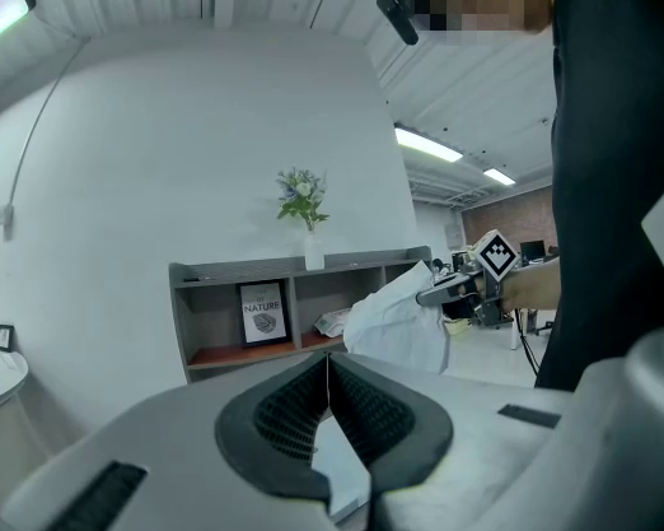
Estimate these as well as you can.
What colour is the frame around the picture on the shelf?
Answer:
Black
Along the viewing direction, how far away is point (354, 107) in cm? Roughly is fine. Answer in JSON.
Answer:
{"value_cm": 82}
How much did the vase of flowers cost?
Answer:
Can't tell from the photo
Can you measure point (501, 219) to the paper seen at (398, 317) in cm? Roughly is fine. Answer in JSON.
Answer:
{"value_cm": 591}
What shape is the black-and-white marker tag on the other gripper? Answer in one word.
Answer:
Square
